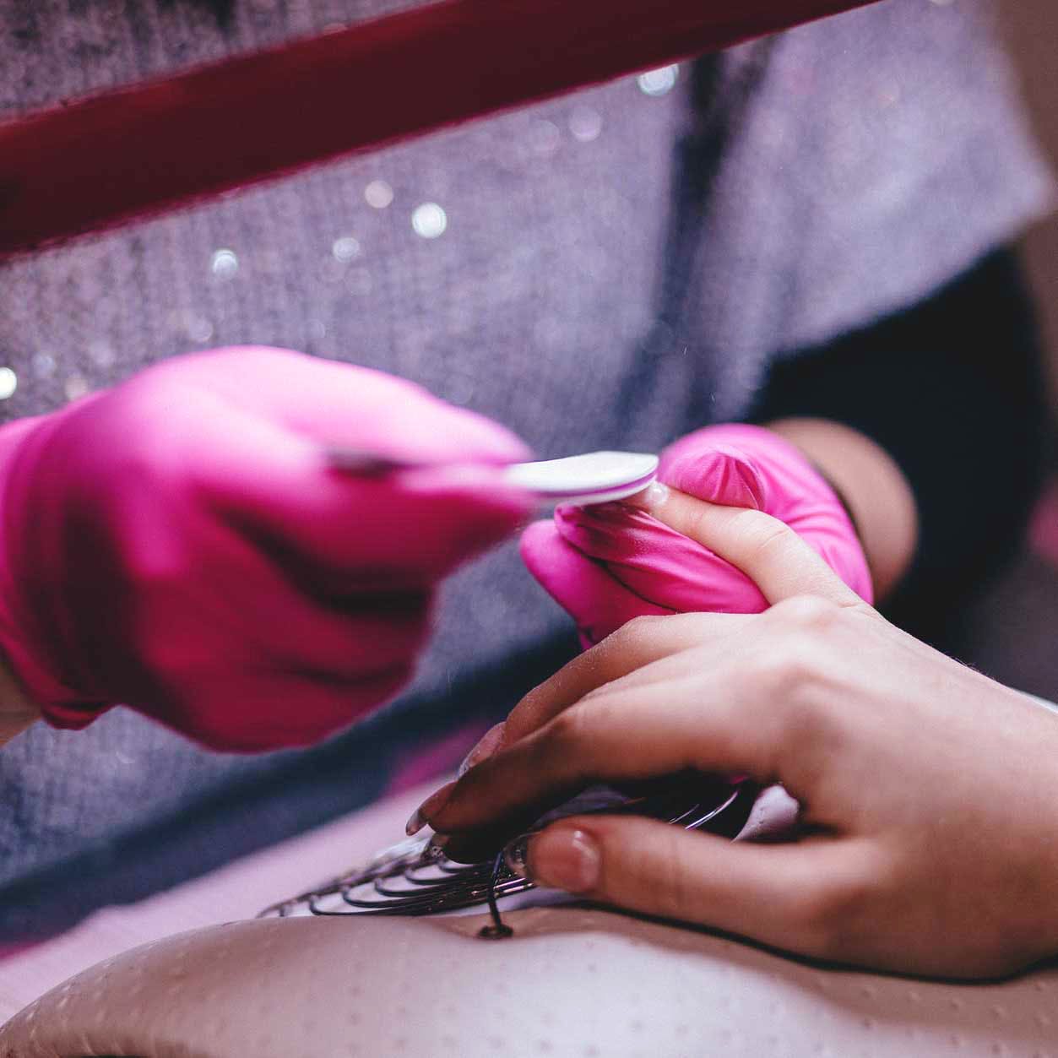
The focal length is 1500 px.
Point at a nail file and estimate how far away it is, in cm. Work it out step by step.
Pixel: (538, 474)
Opposite edges: (328, 458), (655, 477)
Span in the image = √((655 - 328)² + (477 - 458)²) = 328 px
Physical span ≈ 7.0 cm
Depth = focal length × physical span / span in the image = 1500 × 7.0 / 328 = 32.0 cm
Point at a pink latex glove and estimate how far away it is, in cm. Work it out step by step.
Pixel: (674, 564)
Opposite edges: (540, 580), (832, 491)
Span in the image = √((832 - 540)² + (580 - 491)²) = 305 px
Physical span ≈ 7.3 cm
Depth = focal length × physical span / span in the image = 1500 × 7.3 / 305 = 35.9 cm
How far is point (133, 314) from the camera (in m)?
0.476
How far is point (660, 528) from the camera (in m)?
0.349
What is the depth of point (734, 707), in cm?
30.4
